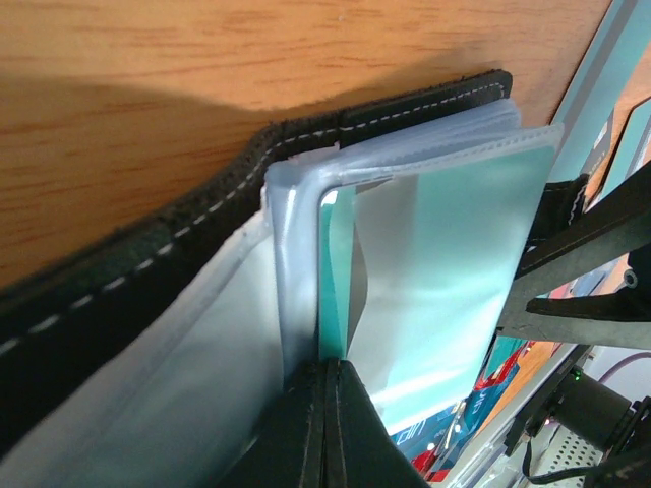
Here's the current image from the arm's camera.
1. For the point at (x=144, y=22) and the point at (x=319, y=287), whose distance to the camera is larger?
The point at (x=319, y=287).
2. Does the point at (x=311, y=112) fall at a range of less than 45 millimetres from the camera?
Nope.
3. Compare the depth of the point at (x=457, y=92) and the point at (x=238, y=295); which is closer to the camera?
The point at (x=238, y=295).
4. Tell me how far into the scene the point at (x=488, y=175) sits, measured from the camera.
Around 80 millimetres.
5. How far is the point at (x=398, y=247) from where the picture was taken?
Around 81 millimetres.
